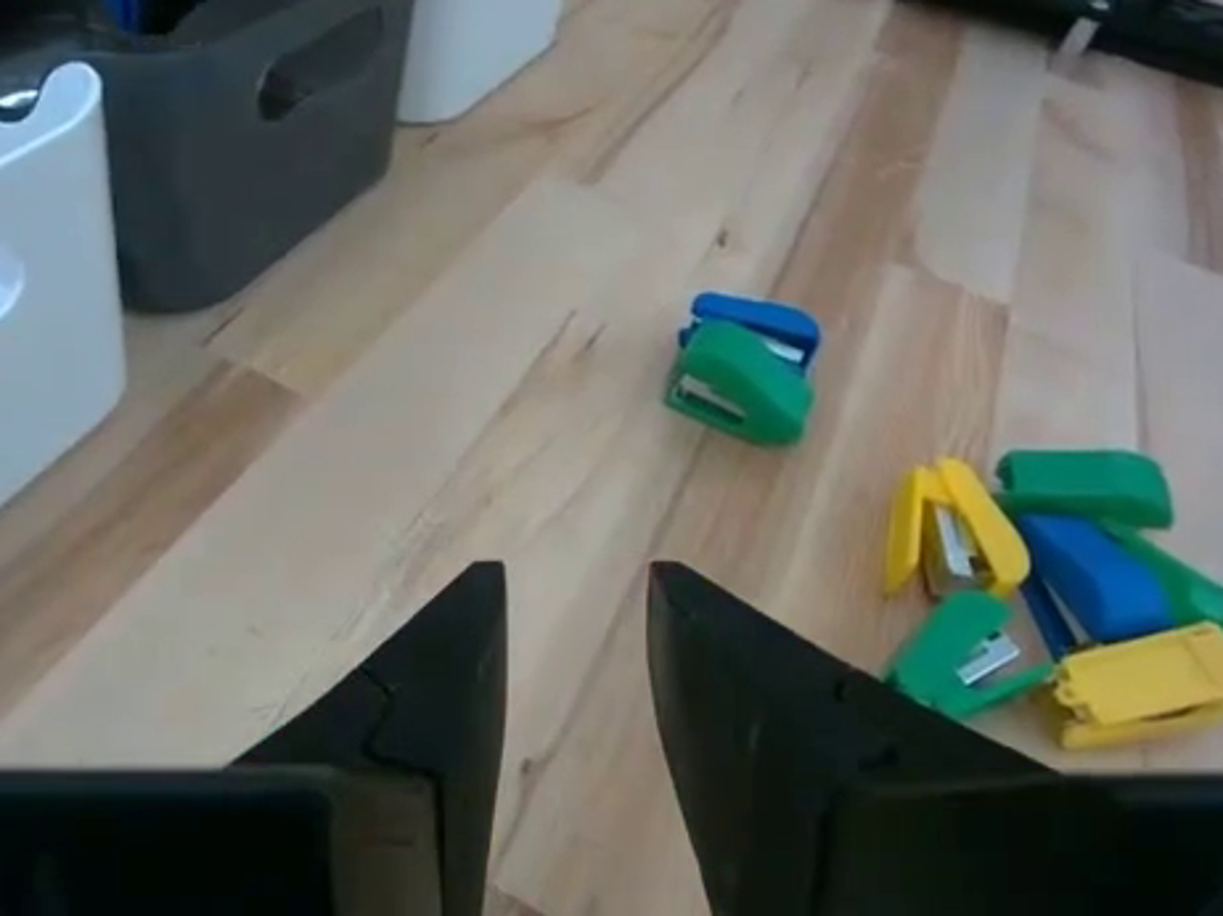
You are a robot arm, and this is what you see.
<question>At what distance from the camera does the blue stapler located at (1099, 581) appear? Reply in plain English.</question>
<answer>Along the camera's viewing axis, the blue stapler located at (1099, 581) is 19.9 cm out.</answer>
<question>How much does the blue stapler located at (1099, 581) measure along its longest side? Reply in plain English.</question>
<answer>Tip to tip, the blue stapler located at (1099, 581) measures about 3.7 cm.</answer>
